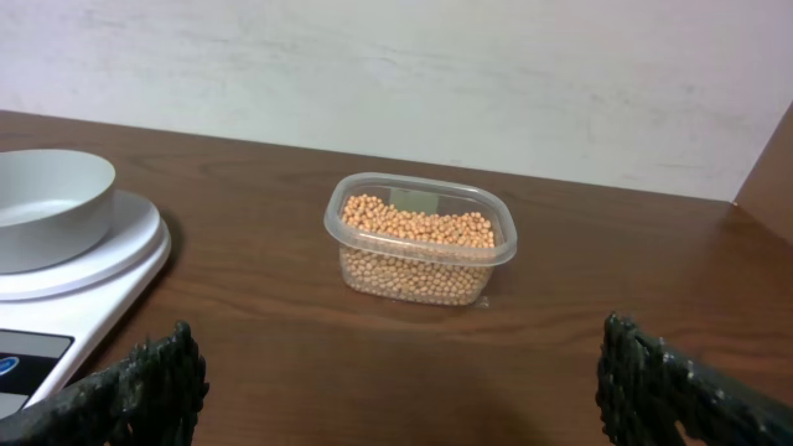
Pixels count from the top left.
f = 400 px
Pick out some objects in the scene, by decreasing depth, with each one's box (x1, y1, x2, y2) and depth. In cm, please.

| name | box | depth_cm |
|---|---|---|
| white bowl | [0, 150, 115, 274] | 33.2 |
| clear plastic container | [325, 173, 517, 305] | 32.0 |
| white kitchen scale | [0, 191, 171, 418] | 26.7 |

